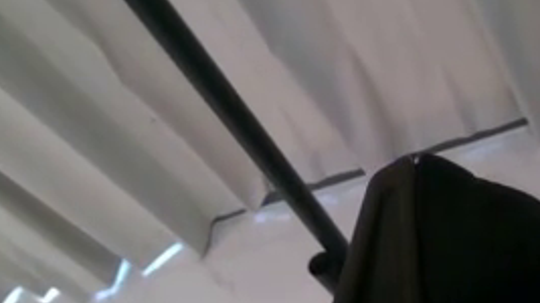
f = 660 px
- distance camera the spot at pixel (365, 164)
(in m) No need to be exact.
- Somewhere near 1.52 meters.
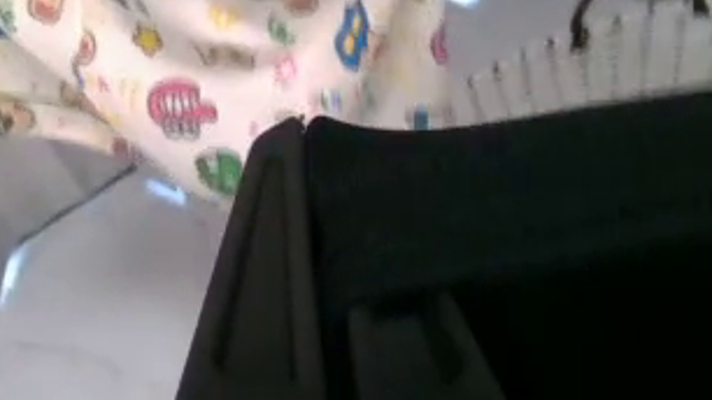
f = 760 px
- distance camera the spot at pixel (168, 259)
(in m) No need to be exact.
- Somewhere near 1.35 meters.
